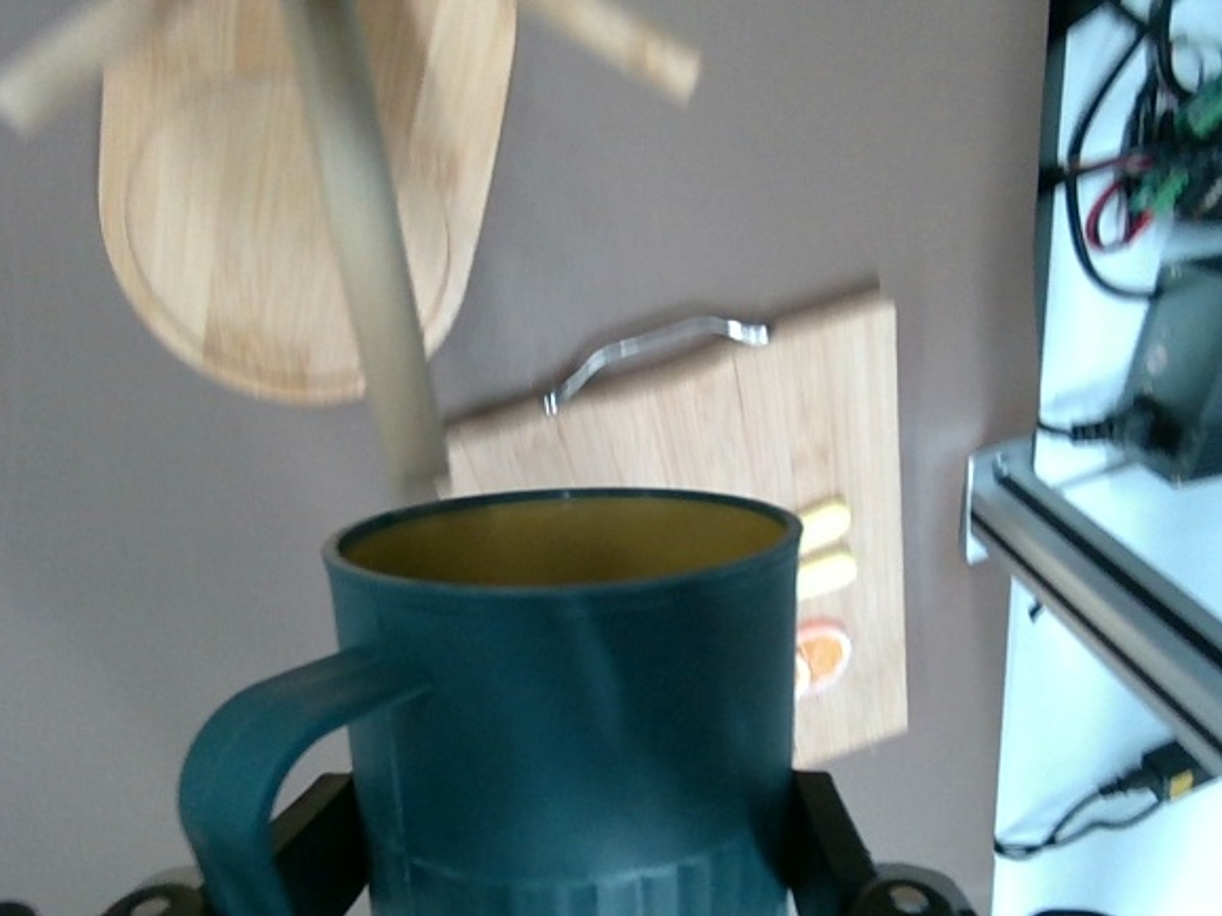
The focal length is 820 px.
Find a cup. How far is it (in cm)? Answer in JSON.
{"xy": [556, 684], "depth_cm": 10.5}
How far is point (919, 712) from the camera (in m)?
0.606
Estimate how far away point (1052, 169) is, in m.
0.404
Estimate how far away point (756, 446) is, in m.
0.421
